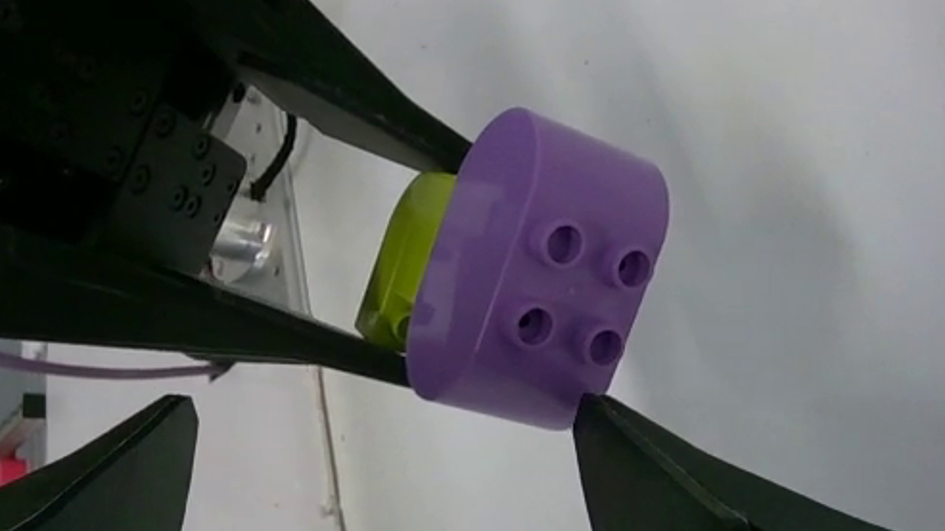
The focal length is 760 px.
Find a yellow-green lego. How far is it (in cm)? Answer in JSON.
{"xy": [416, 217], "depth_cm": 18.8}
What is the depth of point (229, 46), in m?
0.164
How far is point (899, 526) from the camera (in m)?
0.231
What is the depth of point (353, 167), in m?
0.476
